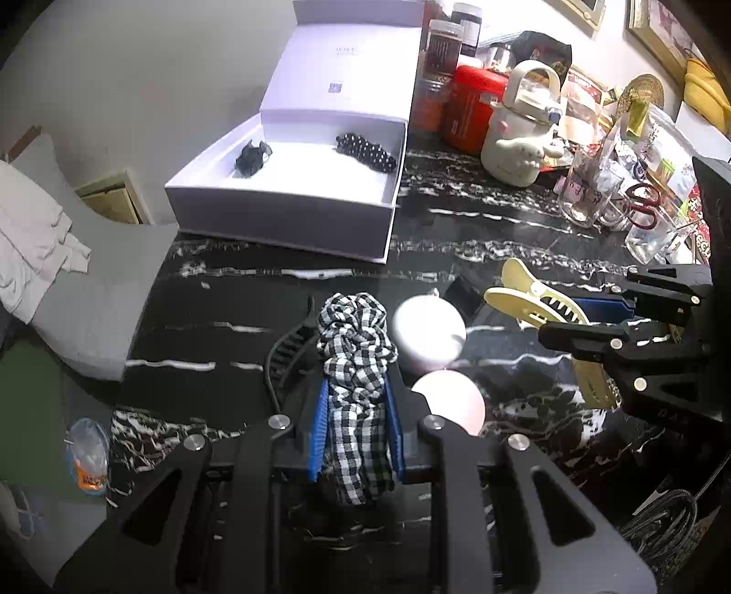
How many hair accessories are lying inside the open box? Two
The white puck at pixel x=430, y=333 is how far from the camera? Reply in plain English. The white puck at pixel x=430, y=333 is at a depth of 16.6 cm.
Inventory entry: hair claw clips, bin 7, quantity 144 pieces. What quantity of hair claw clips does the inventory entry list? The entry lists 144 pieces.
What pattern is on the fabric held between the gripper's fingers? Checkered
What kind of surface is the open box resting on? A black marble-look tabletop
